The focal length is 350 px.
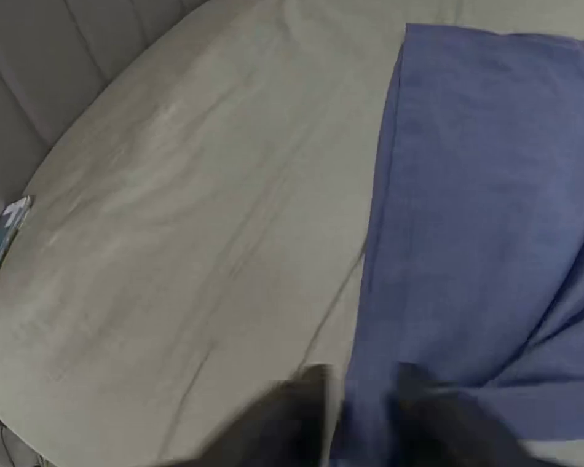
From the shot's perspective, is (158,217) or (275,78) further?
(275,78)

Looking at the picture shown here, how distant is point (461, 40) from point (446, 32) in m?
0.031

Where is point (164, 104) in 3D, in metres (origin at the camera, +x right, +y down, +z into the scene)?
(-0.165, -0.158, 0.407)

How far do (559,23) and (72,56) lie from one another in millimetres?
748

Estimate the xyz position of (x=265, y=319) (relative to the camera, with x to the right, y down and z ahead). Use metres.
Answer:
(-0.016, 0.051, 0.205)

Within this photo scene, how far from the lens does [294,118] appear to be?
0.312 metres

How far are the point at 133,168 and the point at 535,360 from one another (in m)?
0.374

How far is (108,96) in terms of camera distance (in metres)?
0.505

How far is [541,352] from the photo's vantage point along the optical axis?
0.136 metres

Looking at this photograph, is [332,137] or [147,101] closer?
[332,137]

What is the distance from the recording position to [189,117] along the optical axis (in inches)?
14.45

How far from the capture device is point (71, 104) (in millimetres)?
483

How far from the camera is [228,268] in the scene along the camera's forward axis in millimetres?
235

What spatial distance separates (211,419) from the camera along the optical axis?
180 millimetres

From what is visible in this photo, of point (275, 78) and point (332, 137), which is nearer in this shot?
point (332, 137)

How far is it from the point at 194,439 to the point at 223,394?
0.033 m

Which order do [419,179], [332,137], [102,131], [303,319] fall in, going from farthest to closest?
1. [102,131]
2. [332,137]
3. [419,179]
4. [303,319]

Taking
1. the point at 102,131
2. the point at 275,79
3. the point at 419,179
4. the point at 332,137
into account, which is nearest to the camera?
the point at 419,179

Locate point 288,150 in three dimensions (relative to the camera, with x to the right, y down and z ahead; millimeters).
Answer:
(-4, -69, 287)

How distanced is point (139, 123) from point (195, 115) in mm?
89

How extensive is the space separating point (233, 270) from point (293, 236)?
4.6 centimetres

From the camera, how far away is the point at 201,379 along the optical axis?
0.195m

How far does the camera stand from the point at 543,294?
0.152 m
